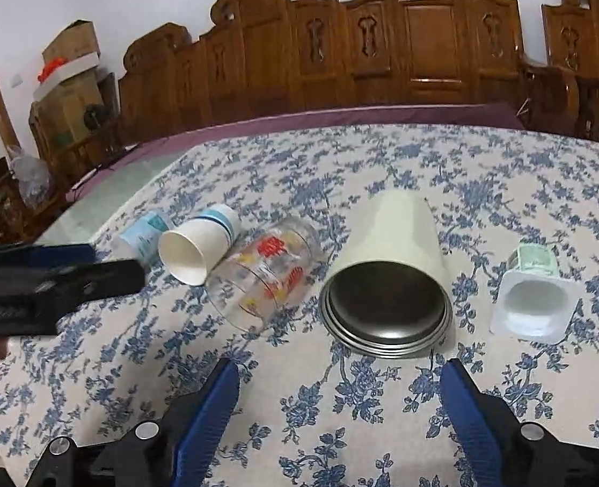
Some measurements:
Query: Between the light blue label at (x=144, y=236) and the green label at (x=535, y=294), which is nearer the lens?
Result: the green label
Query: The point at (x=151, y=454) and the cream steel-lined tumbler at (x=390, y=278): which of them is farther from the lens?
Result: the cream steel-lined tumbler at (x=390, y=278)
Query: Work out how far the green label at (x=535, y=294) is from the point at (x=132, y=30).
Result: around 2.218 metres
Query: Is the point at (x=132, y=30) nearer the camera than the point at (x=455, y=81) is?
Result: no
